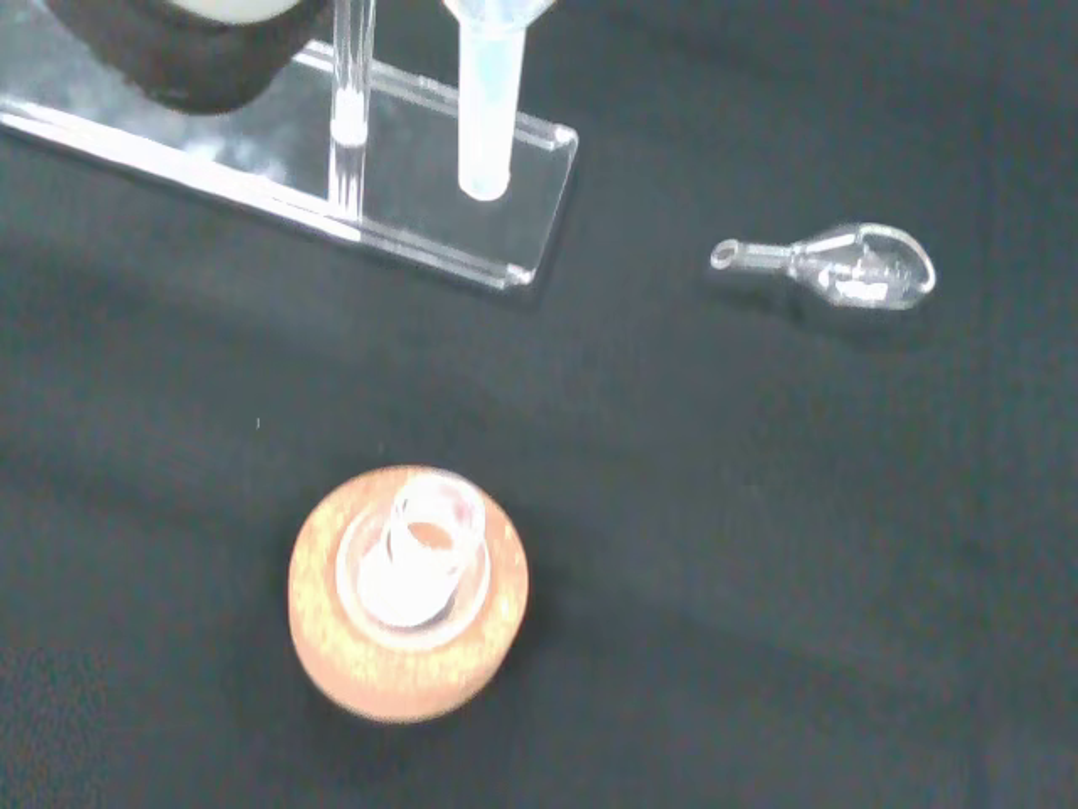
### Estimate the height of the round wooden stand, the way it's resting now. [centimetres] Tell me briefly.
It stands 3.8 cm high.

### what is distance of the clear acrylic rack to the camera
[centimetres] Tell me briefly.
The camera is 46.8 cm from the clear acrylic rack.

